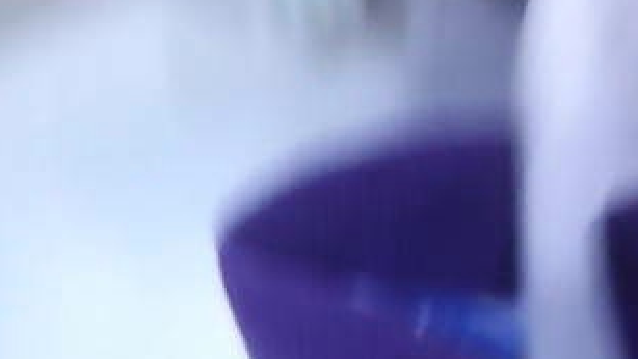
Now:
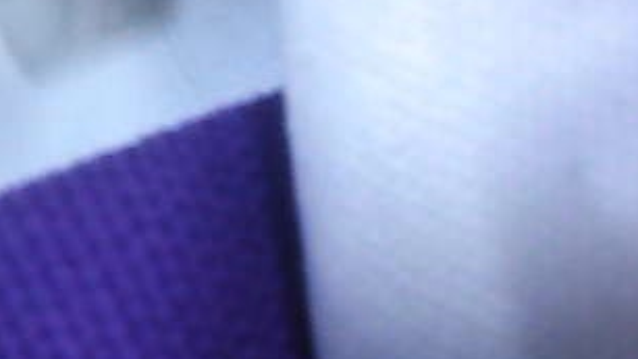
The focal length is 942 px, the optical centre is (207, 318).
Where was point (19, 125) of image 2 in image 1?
[311, 73]
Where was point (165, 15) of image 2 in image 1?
[402, 24]
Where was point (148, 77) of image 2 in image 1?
[388, 54]
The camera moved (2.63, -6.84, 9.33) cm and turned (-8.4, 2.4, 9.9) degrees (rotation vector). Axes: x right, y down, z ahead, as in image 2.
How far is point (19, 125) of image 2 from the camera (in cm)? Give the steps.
In image 1: (311, 73)
Lens distortion: small
Corrected for the turn = (311, 73) rotated by (8.4, -2.4, -9.9) degrees = (218, -92)
Shift in y = -92 - 125 = -217 px
Pixels from centre = -92 - 318 = -410 px
Depth = (focal length * move down - pixels from centre * move ahead) / shift = (942 * (-6.84) - (-410) * 9.33) / (-217) = (-6443.28 - (-3825.3)) / (-217) = -2617.98 / (-217) = 12.1 cm
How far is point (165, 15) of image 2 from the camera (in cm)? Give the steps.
In image 1: (402, 24)
Lens distortion: small
Corrected for the turn = (402, 24) rotated by (8.4, -2.4, -9.9) degrees = (304, -161)
Shift in y = -161 - 15 = -176 px
Pixels from centre = -161 - 318 = -479 px
Depth = (focal length * move down - pixels from centre * move ahead) / shift = (942 * (-6.84) - (-479) * 9.33) / (-176) = (-6443.28 - (-4469.07)) / (-176) = -1974.21 / (-176) = 11.2 cm
